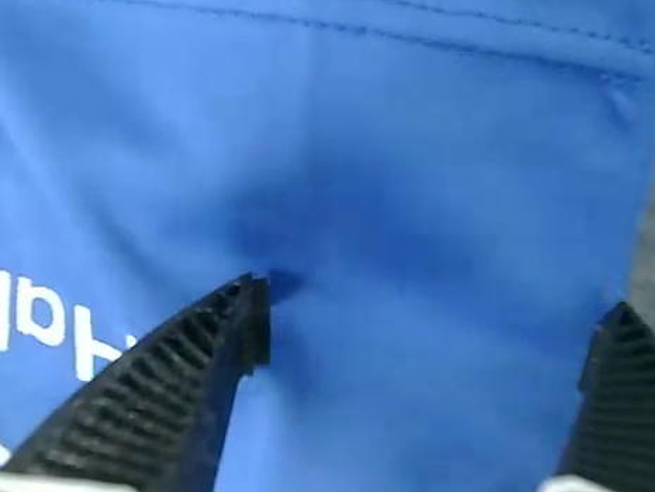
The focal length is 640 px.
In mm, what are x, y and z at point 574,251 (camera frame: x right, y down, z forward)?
(46, 1, 123)

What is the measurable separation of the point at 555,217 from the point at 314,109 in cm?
5.0

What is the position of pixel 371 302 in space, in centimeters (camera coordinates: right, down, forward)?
(0.9, 1.1, 12.9)

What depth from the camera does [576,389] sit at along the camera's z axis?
12.5 cm

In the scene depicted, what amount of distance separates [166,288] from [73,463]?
52 millimetres

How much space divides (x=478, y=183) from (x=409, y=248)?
0.059 ft

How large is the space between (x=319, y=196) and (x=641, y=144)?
0.060 meters

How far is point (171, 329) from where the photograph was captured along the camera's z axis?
0.111m

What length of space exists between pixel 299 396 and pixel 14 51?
92mm

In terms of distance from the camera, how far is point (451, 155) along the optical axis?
122 mm

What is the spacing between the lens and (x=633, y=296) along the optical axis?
139mm

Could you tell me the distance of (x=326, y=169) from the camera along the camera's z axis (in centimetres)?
12.5

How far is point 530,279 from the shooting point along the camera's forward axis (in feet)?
0.406

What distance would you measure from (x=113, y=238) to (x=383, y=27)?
0.226ft

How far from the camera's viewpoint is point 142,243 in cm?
13.2

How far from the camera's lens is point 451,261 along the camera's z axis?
125 mm

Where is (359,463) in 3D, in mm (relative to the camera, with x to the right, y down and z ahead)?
(6, 43, 131)

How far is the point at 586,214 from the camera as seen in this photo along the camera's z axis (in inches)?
4.80
